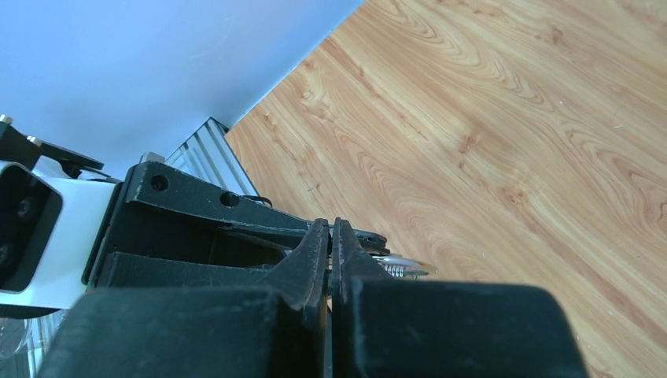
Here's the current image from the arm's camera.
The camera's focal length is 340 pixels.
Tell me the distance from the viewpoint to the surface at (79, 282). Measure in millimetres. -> 144
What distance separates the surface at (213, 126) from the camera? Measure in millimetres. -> 654
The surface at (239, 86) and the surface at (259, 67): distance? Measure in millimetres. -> 52
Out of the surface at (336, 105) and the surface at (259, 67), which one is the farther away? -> surface at (259, 67)
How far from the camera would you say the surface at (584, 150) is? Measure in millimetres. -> 390
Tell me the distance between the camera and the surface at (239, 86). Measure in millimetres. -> 649
